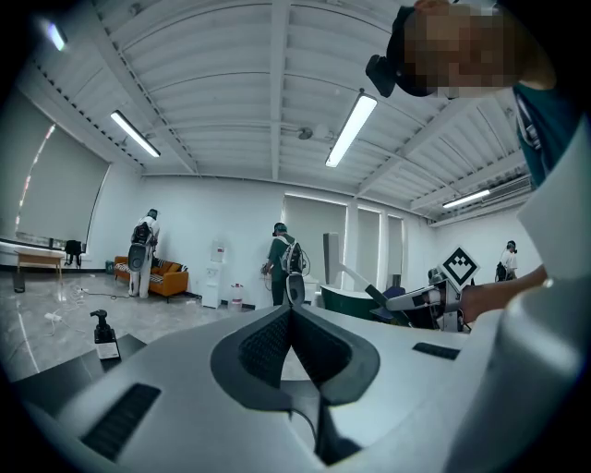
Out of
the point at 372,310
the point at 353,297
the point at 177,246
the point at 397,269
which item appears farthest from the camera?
the point at 397,269

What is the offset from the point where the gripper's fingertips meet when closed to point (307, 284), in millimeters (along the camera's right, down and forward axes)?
(228, 801, 2275)

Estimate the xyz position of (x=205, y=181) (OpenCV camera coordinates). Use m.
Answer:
(-2.164, -1.325, 2.924)

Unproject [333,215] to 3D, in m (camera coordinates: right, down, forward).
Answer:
(0.968, -0.501, 3.347)

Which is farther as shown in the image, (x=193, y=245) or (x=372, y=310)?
(x=193, y=245)

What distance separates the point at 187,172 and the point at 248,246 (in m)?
2.379

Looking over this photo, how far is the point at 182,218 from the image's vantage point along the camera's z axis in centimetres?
272.2

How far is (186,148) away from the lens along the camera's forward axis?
83.42 inches

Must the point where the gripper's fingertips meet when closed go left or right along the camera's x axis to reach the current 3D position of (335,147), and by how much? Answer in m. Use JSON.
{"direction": "right", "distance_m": 0.537}

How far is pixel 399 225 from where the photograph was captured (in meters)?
3.557

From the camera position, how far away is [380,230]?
346.5cm

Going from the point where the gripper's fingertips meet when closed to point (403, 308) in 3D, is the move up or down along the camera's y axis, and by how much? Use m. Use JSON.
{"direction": "down", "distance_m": 0.084}

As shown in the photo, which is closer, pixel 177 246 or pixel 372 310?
pixel 372 310

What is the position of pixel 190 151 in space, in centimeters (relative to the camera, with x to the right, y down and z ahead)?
(-214.3, -175.6, 221.4)

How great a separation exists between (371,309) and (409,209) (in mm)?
3031

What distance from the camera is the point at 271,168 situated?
2.853 meters

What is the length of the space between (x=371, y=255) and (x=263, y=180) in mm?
3300

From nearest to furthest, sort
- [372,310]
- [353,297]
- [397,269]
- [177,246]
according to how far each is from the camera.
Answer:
1. [372,310]
2. [353,297]
3. [177,246]
4. [397,269]

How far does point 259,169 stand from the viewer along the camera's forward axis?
2.906 metres

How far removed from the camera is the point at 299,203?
3262 millimetres

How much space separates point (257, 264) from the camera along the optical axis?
2832mm

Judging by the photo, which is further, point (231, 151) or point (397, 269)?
point (397, 269)

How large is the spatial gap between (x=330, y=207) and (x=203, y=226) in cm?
300.5

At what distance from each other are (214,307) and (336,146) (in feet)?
11.033

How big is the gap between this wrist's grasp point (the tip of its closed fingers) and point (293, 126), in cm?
209.8

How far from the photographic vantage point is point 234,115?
1.519 m

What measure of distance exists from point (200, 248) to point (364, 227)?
155.76 inches
